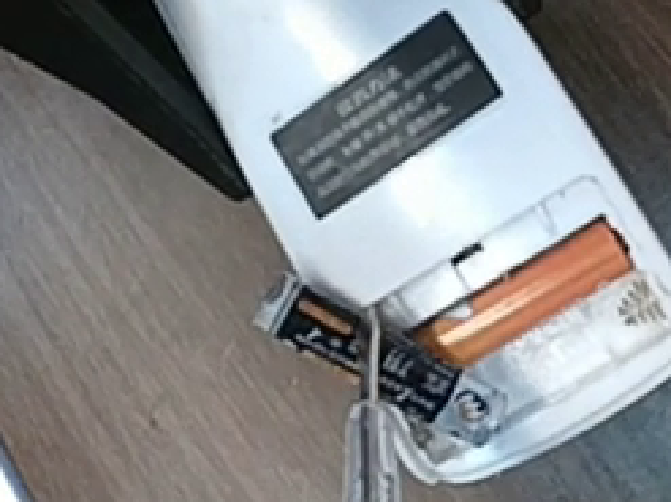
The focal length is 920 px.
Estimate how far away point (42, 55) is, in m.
0.14
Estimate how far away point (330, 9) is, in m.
0.15
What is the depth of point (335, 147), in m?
0.15
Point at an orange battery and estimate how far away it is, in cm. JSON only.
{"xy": [593, 259], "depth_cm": 13.8}
